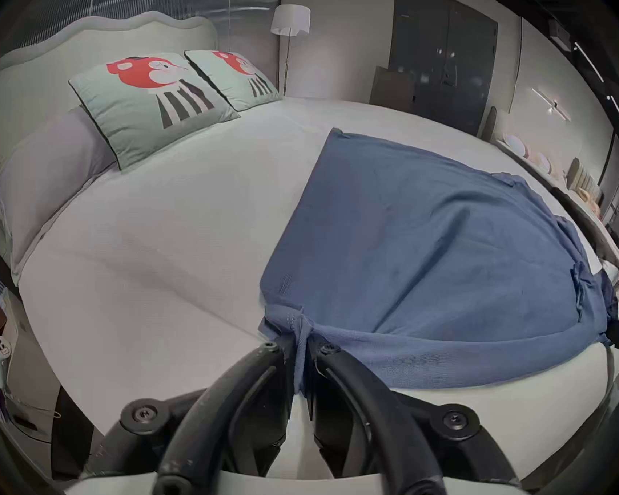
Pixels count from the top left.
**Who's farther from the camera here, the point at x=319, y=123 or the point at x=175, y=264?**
The point at x=319, y=123

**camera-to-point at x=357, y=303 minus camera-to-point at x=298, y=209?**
-69 mm

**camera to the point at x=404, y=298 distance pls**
144 mm

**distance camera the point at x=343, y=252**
175 mm

